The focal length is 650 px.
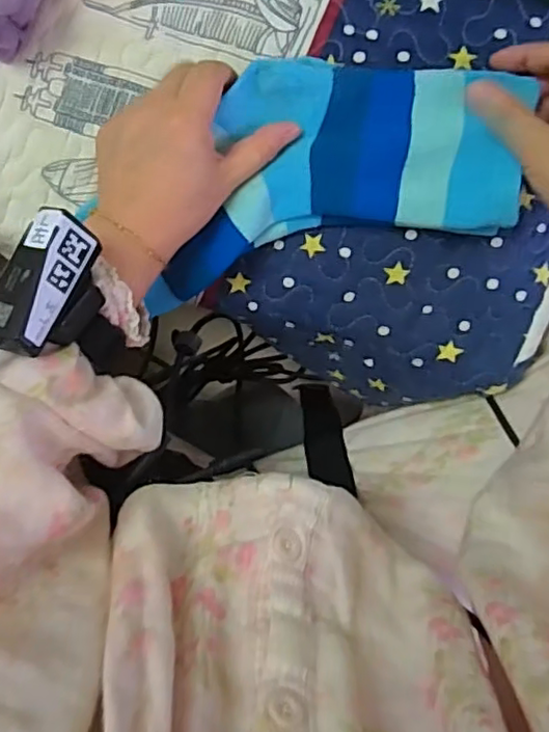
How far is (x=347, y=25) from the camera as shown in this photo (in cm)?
39.7

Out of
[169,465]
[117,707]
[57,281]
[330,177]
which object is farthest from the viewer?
[169,465]

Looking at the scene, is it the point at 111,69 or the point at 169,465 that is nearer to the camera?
the point at 111,69

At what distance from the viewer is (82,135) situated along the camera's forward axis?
39.8 cm

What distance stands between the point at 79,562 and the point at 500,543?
0.762ft

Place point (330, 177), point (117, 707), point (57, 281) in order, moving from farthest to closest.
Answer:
point (330, 177) → point (57, 281) → point (117, 707)

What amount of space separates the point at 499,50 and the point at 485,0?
0.03 metres

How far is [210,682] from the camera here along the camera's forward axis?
0.28 metres

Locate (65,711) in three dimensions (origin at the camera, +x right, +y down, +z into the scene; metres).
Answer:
(-0.077, 0.122, 0.241)

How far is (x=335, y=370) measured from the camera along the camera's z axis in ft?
1.61

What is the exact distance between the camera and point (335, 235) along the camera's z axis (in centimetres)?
41.9

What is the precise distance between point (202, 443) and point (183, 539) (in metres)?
0.19

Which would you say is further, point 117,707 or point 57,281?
point 57,281

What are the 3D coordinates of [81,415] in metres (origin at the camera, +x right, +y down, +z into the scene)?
(-0.095, 0.022, 0.310)

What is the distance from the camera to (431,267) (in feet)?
1.41

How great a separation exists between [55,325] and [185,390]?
0.25 metres

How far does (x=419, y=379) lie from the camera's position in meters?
0.46

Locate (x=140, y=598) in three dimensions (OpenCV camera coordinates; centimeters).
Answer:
(-6.2, 10.1, 29.8)

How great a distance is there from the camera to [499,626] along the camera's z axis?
311 millimetres

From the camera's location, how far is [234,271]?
427 mm
